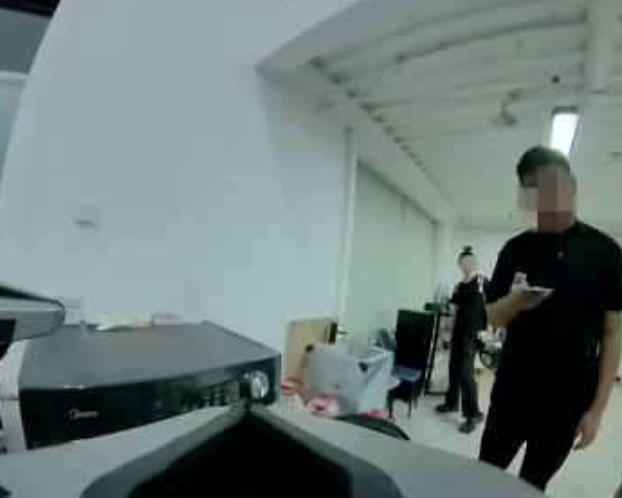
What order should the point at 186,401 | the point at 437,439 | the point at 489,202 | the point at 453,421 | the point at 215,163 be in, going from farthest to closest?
the point at 489,202
the point at 453,421
the point at 437,439
the point at 215,163
the point at 186,401

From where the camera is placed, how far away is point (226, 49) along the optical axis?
4.755ft

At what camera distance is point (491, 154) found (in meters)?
2.95

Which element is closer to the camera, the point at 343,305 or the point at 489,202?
the point at 343,305

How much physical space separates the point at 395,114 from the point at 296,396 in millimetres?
2563

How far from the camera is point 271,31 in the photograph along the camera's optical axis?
1.54m

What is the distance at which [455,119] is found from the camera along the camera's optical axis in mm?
2472

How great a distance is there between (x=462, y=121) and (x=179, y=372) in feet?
9.96

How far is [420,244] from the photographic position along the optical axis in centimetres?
455.6

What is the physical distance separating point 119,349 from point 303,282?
1.57 m

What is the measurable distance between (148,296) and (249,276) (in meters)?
0.63

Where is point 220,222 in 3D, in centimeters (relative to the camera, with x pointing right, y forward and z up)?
(-49.1, 144.3, 15.1)

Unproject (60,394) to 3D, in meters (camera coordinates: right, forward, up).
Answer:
(-0.376, 0.269, -0.221)

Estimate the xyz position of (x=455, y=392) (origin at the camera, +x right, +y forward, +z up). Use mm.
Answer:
(1647, 2694, -1511)

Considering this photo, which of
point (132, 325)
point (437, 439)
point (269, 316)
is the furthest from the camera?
point (437, 439)

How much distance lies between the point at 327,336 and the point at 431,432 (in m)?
1.38

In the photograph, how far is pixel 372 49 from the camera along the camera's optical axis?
176.4 cm

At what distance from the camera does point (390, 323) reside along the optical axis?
3551 mm

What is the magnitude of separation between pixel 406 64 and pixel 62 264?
8.098ft

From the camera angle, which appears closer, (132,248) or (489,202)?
(132,248)

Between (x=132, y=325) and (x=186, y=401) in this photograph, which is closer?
(x=186, y=401)

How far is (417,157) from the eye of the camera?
3.42 meters

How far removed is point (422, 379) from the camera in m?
2.89
